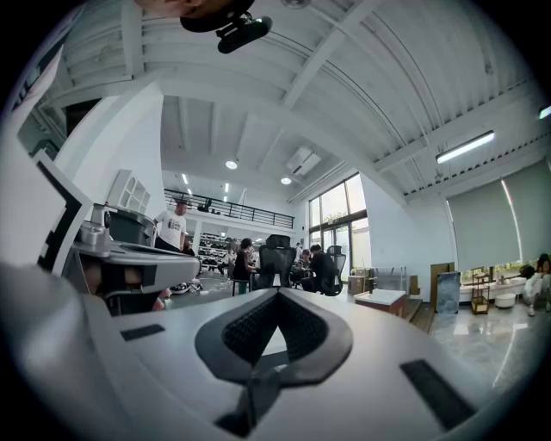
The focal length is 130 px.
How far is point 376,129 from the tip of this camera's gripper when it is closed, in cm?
245.2

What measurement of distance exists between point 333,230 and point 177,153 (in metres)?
9.333

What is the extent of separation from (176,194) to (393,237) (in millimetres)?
9934

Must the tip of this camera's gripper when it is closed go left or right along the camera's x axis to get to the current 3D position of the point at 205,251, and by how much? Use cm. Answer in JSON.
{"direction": "left", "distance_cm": 371.3}

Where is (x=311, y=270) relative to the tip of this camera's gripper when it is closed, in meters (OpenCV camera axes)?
(0.637, 0.858, 2.271)

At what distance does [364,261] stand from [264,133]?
666.6cm

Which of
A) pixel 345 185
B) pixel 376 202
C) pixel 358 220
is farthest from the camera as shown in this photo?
pixel 345 185

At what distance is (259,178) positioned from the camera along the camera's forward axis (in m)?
7.744

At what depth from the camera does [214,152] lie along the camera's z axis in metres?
6.366

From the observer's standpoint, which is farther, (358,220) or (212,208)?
(212,208)

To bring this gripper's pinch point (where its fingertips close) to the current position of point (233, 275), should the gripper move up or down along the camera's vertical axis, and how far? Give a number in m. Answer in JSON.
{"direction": "down", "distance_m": 0.916}

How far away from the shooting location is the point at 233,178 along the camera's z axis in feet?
23.530

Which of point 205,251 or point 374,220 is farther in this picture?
point 205,251

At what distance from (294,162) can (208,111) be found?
14.800 feet

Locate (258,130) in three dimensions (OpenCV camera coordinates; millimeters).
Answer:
(-876, -4144, 5038)

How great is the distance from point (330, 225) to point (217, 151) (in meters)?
7.144

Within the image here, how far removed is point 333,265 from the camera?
2.121 meters

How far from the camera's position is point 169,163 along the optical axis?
5.720 m

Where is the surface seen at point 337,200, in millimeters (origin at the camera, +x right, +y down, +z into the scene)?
(2824, -1120, 5903)

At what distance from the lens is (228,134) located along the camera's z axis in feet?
17.583

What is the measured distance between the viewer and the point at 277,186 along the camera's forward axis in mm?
8199

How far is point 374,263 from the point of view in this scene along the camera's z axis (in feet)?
11.410

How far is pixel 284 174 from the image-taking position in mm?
7566

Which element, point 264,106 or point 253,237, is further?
point 253,237

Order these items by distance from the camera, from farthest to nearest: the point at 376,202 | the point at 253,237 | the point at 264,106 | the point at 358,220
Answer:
the point at 253,237, the point at 358,220, the point at 376,202, the point at 264,106

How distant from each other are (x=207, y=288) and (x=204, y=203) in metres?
5.317

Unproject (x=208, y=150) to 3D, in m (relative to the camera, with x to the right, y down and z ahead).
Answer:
(-3.879, -4.084, 6.188)
